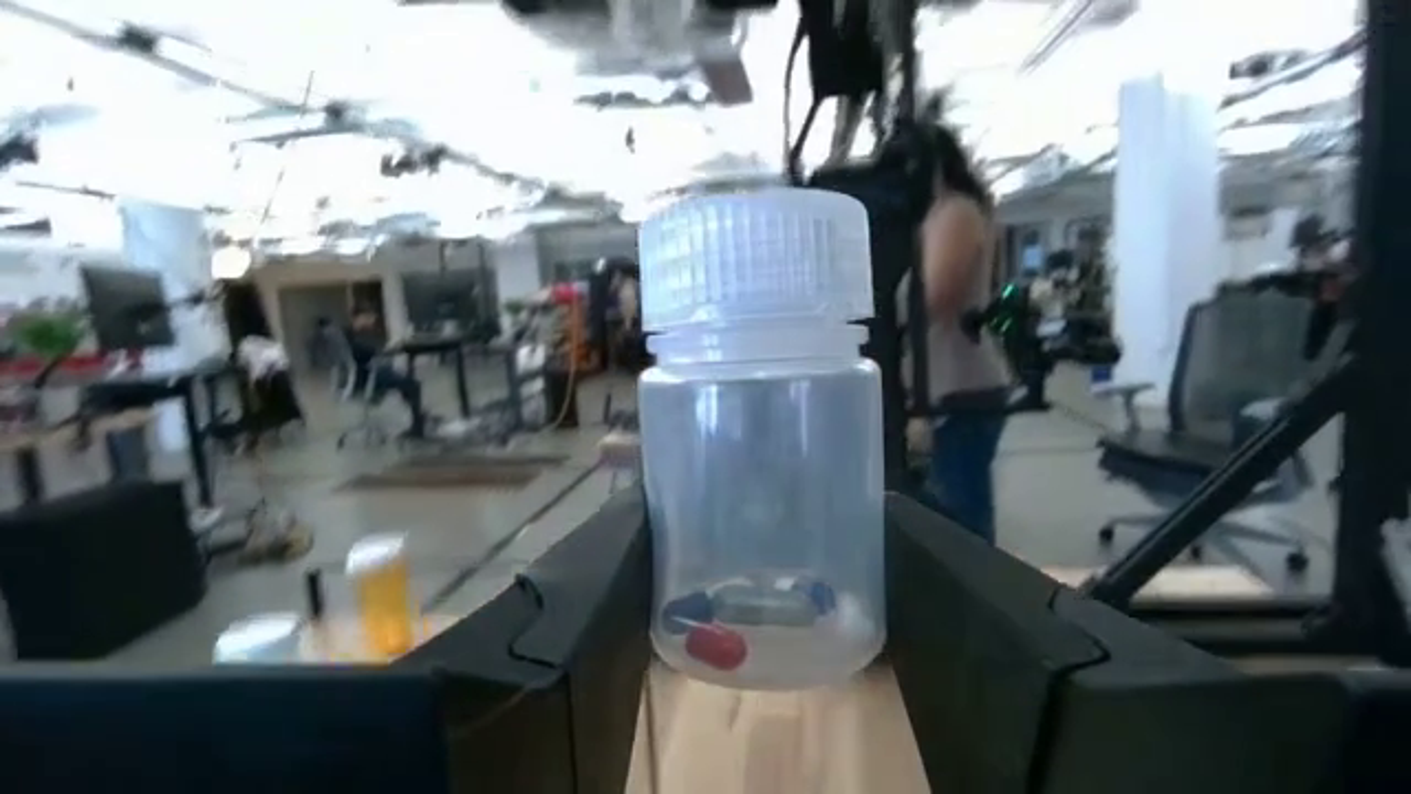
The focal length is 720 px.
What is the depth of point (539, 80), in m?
4.787
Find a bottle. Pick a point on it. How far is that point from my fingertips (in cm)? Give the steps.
Where the fingertips would meet: pixel (776, 527), depth ≈ 11.0 cm
Bottle: pixel (761, 384), depth ≈ 9.3 cm
Ahead = object depth - fingertip depth = 9.3 - 11.0 = -1.7 cm
Right of the fingertips ≈ -0.3 cm
Down from the fingertips ≈ -2.1 cm
Total distance = sqrt(ahead^2 + right^2 + down^2) = sqrt((-1.7)^2 + (-0.3)^2 + (-2.1)^2) = 2.7 cm
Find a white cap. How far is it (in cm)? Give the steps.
Position in the image: (752, 254)
Edges: (642, 263), (869, 252)
Span in pixels = sqrt((869 - 642)^2 + (263 - 252)^2) = 227 px
Actual span ≈ 3.2 cm
Distance = focal length * actual span / span in pixels = 720 * 3.2 / 227 = 10.1 cm
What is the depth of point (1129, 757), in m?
0.054
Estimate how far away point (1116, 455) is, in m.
2.868
